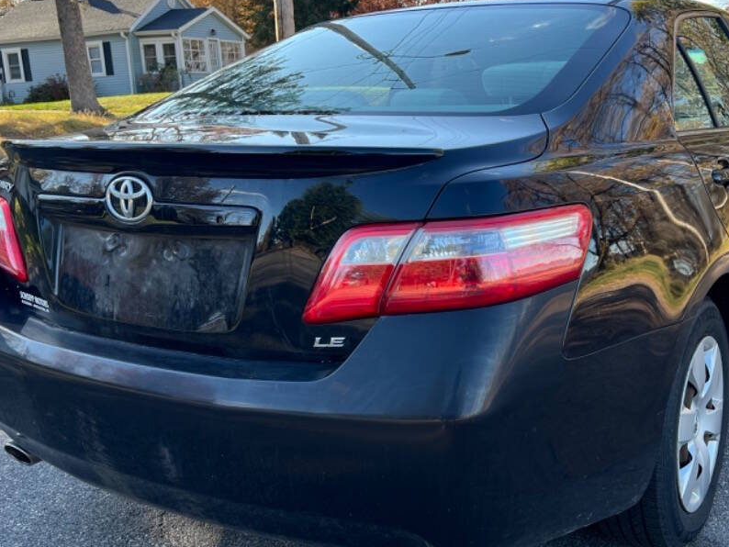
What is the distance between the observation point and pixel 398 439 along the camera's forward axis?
177cm

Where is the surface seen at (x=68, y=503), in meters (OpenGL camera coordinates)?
(-1.02, -0.80, -3.04)

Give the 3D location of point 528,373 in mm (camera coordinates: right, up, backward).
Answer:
(347, -211, -1806)

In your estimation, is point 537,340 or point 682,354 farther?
point 682,354

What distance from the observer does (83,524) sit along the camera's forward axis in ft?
9.47

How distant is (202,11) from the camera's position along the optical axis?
37.9m

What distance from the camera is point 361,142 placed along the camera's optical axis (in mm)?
1978

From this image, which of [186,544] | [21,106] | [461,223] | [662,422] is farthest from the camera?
[21,106]

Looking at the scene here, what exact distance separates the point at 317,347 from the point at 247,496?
40 centimetres

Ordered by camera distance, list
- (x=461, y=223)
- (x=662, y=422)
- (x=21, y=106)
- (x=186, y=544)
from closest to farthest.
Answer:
(x=461, y=223), (x=662, y=422), (x=186, y=544), (x=21, y=106)

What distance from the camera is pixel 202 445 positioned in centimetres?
199

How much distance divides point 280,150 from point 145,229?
0.41 m

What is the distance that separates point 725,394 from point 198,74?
36.4 m

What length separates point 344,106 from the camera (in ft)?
8.45

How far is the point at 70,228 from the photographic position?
2.28 metres

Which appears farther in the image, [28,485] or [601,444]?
[28,485]

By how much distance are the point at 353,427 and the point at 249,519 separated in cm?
42

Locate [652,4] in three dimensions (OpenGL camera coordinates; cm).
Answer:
(100, 94, -296)

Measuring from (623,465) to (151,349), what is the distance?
120cm

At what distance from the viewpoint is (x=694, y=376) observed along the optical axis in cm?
247

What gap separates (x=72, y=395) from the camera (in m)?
2.20

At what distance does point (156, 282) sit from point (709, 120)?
198cm

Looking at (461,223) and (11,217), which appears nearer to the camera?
(461,223)
